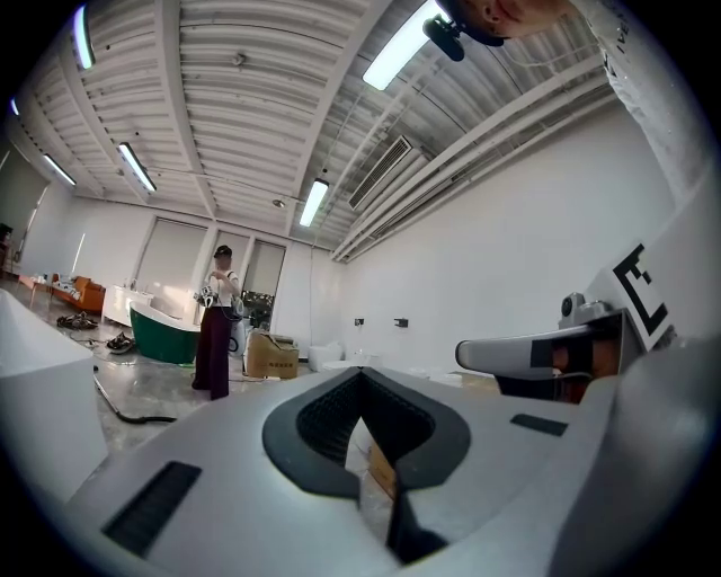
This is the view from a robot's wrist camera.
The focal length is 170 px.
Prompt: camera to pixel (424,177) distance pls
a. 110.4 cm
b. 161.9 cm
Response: b. 161.9 cm

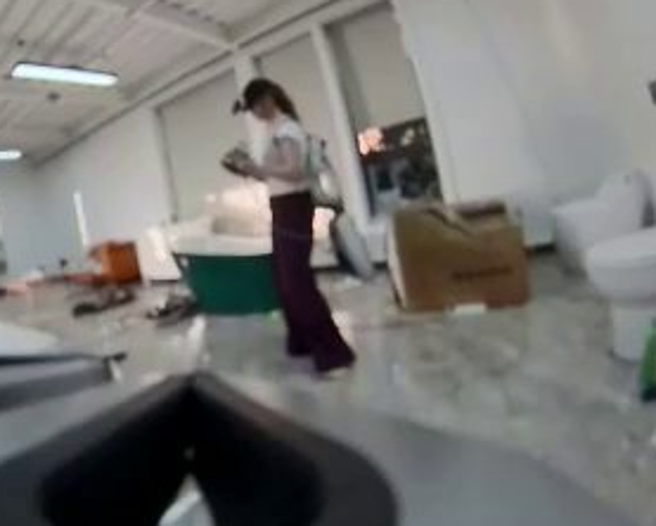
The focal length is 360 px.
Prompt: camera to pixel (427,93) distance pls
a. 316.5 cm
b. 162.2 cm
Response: a. 316.5 cm

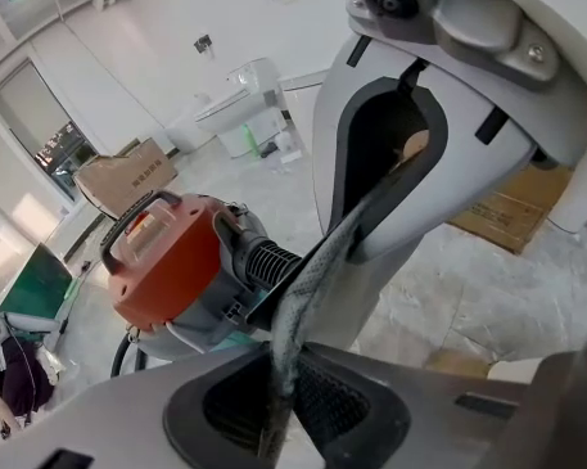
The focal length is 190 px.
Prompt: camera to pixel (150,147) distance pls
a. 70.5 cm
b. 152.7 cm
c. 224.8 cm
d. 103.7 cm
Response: b. 152.7 cm

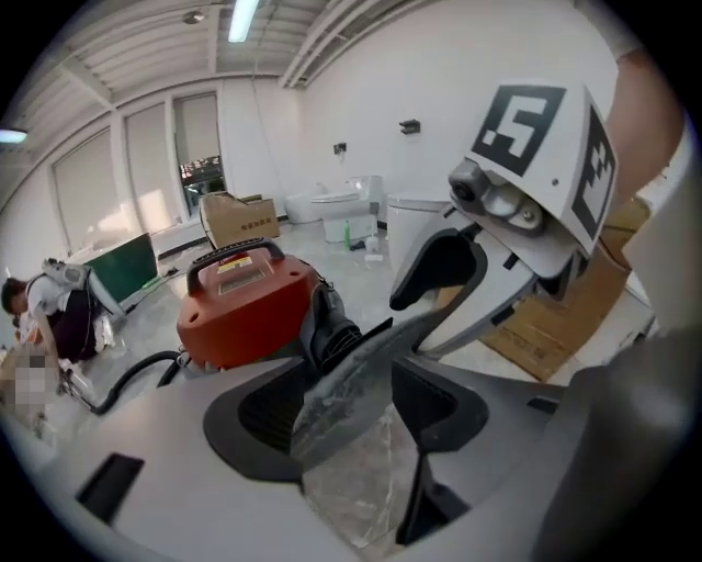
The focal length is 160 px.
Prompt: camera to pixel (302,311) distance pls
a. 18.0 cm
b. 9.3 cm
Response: a. 18.0 cm

